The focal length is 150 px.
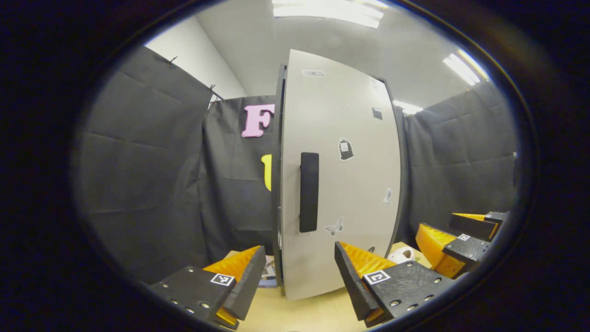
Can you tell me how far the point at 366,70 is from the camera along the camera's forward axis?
1750 mm

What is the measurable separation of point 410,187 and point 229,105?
1.741m

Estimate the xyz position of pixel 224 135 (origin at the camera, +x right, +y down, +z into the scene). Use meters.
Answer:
(-0.572, -0.294, 1.085)

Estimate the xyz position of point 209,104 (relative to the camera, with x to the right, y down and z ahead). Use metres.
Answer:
(-0.831, -0.702, 1.150)

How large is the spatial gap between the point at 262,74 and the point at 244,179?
93.47 inches

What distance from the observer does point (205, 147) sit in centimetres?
102.2

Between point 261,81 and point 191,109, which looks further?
point 261,81

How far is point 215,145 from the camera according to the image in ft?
3.395

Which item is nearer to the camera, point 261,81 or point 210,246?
point 210,246

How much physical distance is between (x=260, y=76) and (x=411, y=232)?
332.8cm

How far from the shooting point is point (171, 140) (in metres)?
0.712

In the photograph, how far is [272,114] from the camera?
1.152 metres

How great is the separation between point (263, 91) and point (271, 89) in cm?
21.7

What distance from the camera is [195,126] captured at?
0.954 m

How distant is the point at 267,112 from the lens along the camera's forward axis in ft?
3.797

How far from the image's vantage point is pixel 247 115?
1.148 metres

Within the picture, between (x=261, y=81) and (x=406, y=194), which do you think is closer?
(x=406, y=194)
